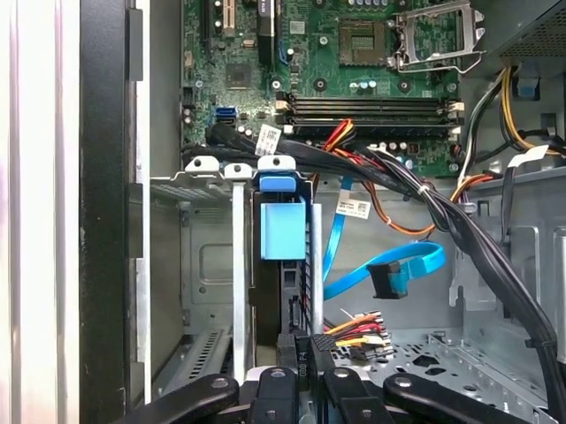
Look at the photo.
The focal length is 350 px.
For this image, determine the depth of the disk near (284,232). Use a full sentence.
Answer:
The disk near (284,232) is at a depth of 0.163 m.
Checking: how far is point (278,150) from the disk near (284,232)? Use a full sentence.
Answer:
Measured point to point, point (278,150) and the disk near (284,232) are 0.087 m apart.
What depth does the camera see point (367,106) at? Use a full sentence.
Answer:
The distance from the camera to point (367,106) is 0.298 m.
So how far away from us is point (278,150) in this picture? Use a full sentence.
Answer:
The camera depth at point (278,150) is 0.234 m.
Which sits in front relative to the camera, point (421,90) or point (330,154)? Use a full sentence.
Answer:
Between point (421,90) and point (330,154), the one closer to the camera is point (330,154).
